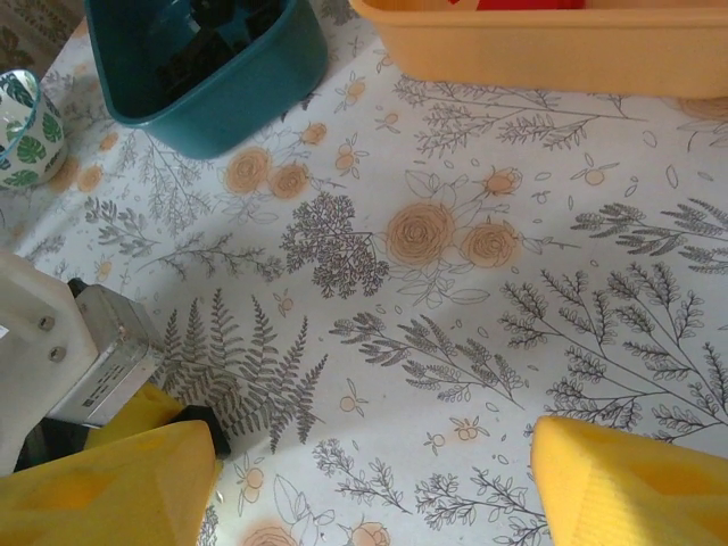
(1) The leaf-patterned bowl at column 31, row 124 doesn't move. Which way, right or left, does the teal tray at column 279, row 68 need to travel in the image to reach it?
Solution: Left
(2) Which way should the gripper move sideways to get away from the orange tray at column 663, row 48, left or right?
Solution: Left
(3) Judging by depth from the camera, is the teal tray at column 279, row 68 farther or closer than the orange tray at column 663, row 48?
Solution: Farther
